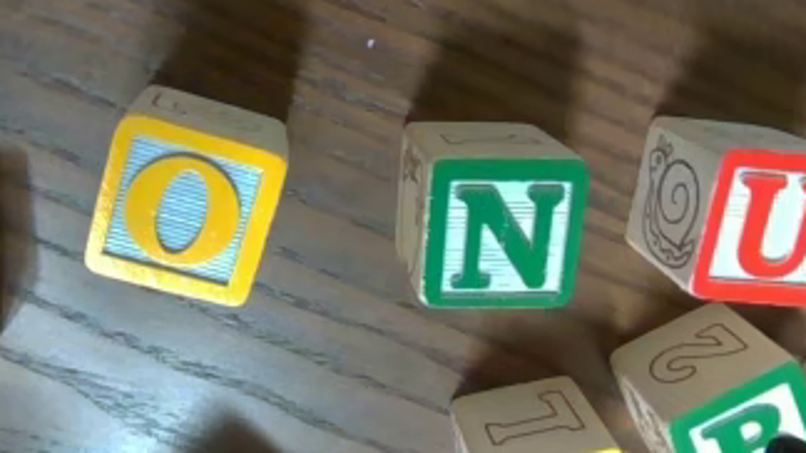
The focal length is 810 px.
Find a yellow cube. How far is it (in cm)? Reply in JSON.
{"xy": [200, 153], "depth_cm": 13.8}
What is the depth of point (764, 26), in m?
0.173
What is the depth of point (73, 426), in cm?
18.3
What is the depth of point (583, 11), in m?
0.168
